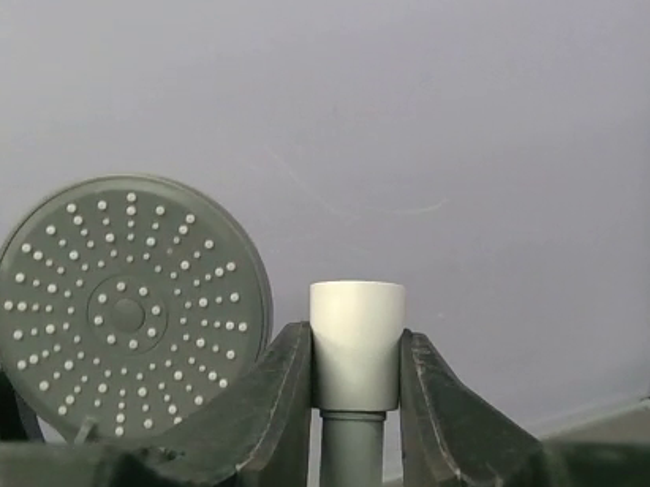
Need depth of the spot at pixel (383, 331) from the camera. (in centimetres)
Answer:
It's roughly 13.2 centimeters from the lens.
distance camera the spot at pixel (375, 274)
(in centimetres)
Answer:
67.8 centimeters or so.
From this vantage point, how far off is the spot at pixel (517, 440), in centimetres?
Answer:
The spot at pixel (517, 440) sits about 7.9 centimeters away.
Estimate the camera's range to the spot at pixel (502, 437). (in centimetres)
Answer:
Roughly 8.0 centimeters.
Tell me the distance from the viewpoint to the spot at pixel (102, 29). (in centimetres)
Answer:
55.0 centimeters.
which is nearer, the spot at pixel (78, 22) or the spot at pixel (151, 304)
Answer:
The spot at pixel (151, 304), by the look of it.
